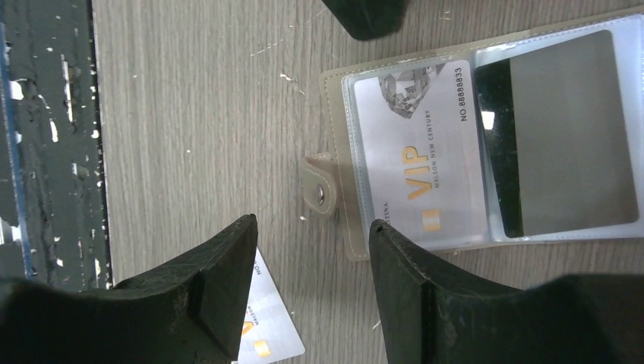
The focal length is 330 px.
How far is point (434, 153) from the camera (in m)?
0.161
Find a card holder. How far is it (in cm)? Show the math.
Pixel: (486, 155)
Endpoints: (468, 44), (485, 246)
Size in the image = sqrt((485 - 468)^2 + (246 - 44)^2) = 203 px
True size: about 10.0 cm
Depth = focal length * true size / size in the image = 330 * 10.0 / 203 = 16.3 cm
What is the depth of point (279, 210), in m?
0.190
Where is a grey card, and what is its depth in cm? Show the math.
Pixel: (576, 170)
Endpoints: (557, 45), (581, 228)
Size in the image = sqrt((581 - 557)^2 + (228 - 45)^2) = 185 px
True size: about 8.4 cm
Depth = focal length * true size / size in the image = 330 * 8.4 / 185 = 15.0 cm
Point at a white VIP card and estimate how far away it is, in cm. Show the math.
Pixel: (415, 102)
Endpoints: (364, 165), (479, 151)
Size in the image = sqrt((479 - 364)^2 + (165 - 151)^2) = 116 px
True size: about 5.5 cm
Depth = focal length * true size / size in the image = 330 * 5.5 / 116 = 15.6 cm
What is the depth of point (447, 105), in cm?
15.6
